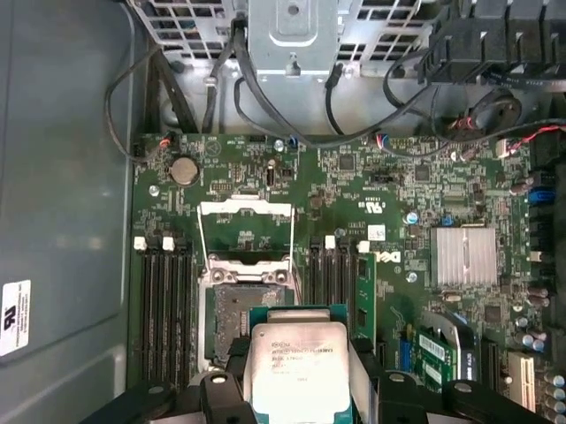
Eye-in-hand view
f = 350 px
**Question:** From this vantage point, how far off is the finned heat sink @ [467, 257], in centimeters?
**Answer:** Close to 25.4cm.

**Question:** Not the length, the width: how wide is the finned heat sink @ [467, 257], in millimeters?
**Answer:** Just about 47mm.

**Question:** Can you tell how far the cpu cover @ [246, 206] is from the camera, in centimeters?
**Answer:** It's roughly 25.3cm from the lens.

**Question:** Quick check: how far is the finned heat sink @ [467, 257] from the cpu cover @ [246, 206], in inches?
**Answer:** Just about 6.5in.

